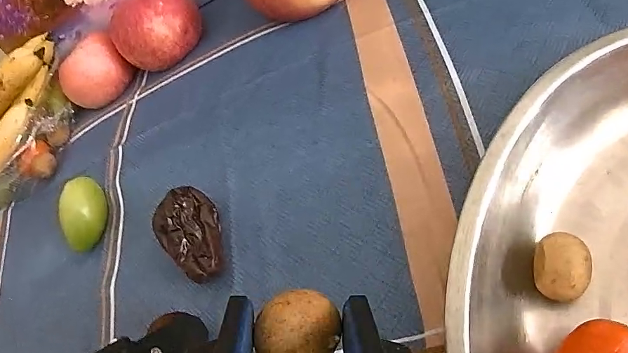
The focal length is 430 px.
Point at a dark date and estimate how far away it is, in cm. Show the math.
Location: (187, 220)
Opposite edges: (167, 254), (218, 213)
Apparent size = √((218 - 167)² + (254 - 213)²) = 65 px
Physical size ≈ 3.6 cm
Distance from the camera = focal length · physical size / apparent size = 430 · 3.6 / 65 = 23.8 cm
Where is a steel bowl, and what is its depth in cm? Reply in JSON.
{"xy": [612, 132], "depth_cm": 15.0}
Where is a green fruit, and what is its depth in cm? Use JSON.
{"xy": [82, 208], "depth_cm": 27.9}
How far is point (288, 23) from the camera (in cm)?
28.6
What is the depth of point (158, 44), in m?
0.31
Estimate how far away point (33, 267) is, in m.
0.33
